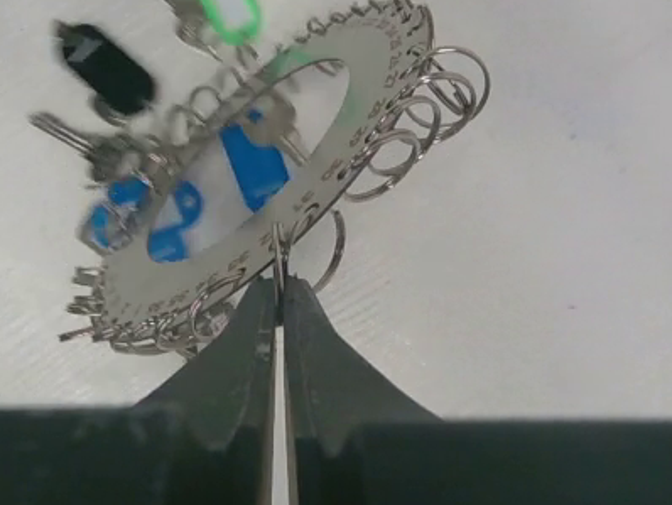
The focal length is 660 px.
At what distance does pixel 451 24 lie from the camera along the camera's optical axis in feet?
0.967

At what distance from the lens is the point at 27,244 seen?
0.275m

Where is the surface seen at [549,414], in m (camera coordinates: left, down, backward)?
(-0.098, 0.075, -0.317)

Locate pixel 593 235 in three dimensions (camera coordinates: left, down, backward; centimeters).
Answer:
(-11.9, -0.8, -31.4)

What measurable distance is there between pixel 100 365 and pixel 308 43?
165 mm

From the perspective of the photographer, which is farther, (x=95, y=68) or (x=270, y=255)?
(x=95, y=68)

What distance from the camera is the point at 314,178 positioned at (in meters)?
0.163

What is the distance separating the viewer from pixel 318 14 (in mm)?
284

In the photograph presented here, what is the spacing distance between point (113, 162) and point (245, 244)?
0.440ft

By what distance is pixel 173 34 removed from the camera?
27.6 centimetres

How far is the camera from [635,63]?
1.020 feet

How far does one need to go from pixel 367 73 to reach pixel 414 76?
25 millimetres

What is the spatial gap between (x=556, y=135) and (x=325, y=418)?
0.264m

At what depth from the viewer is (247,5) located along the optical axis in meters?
0.279

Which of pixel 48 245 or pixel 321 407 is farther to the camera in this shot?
pixel 48 245

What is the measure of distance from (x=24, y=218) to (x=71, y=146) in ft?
0.123

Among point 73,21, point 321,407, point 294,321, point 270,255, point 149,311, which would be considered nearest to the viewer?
point 321,407

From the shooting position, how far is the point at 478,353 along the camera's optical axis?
0.310 m

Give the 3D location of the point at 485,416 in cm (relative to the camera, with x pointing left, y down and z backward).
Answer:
(-6.8, 7.5, -31.2)

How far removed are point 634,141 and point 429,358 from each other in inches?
5.47

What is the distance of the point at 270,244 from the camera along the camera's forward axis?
0.511 ft

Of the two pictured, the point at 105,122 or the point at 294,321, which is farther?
the point at 105,122

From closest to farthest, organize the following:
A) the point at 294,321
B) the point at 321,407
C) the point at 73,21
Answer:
1. the point at 321,407
2. the point at 294,321
3. the point at 73,21
